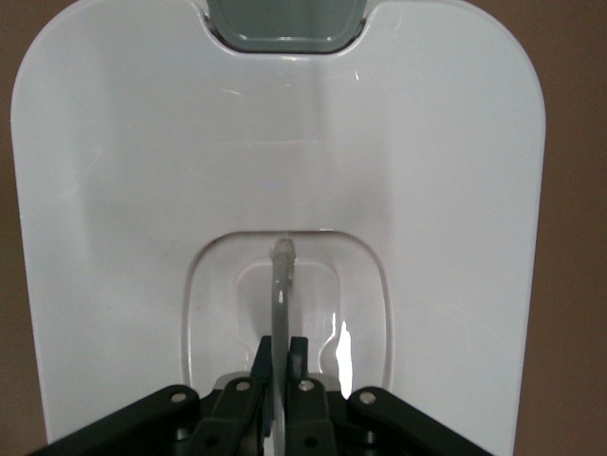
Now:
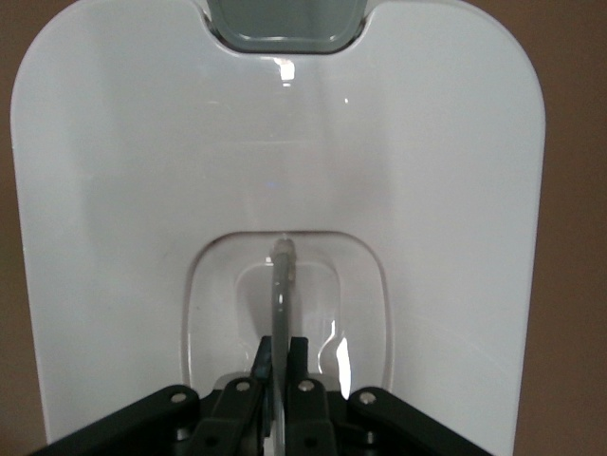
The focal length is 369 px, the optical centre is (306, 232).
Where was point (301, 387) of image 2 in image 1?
on the gripper
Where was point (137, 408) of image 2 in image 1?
on the gripper
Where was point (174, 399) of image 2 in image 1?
on the gripper
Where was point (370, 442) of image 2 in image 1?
on the gripper
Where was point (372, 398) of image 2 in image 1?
on the gripper
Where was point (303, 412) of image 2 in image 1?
on the gripper
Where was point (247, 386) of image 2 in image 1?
on the gripper
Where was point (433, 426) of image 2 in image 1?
on the gripper
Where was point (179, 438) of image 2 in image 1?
on the gripper
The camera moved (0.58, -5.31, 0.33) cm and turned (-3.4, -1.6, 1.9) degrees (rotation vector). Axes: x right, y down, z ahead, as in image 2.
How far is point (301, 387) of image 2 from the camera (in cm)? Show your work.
Same point in image 1: it moves with the camera, so can't triangulate
Depth by eye: about 11.8 cm
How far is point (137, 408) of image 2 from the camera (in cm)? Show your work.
Same point in image 1: it moves with the camera, so can't triangulate
Depth by eye: about 10.6 cm
